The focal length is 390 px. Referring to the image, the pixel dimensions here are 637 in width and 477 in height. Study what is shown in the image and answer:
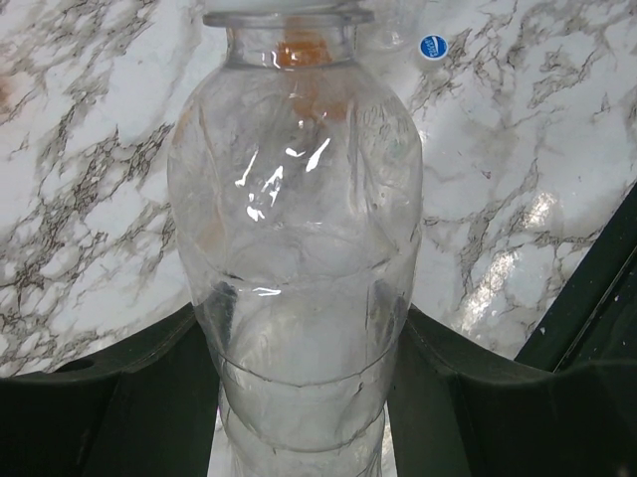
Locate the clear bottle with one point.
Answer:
[299, 199]

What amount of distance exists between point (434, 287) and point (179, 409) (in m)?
0.278

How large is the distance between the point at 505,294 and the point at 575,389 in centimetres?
32.4

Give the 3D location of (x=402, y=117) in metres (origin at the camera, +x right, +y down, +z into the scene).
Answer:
(0.079, -0.122, 0.378)

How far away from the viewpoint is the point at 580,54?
1.227ft

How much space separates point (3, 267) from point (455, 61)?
0.471 meters

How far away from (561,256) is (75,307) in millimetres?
433

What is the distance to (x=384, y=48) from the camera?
1.263 feet

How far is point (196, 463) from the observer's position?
104 millimetres

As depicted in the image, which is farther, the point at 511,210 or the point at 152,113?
the point at 152,113

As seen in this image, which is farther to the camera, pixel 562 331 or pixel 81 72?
pixel 81 72

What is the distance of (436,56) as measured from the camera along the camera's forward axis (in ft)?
1.197

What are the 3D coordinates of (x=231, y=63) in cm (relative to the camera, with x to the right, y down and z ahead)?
(-9.0, -18.1, 38.9)

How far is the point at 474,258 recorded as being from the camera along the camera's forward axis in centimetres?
33.9

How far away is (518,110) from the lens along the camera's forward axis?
365 mm

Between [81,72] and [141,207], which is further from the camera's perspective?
[81,72]

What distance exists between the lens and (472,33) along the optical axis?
38.4 centimetres

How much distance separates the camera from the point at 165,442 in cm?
8.2
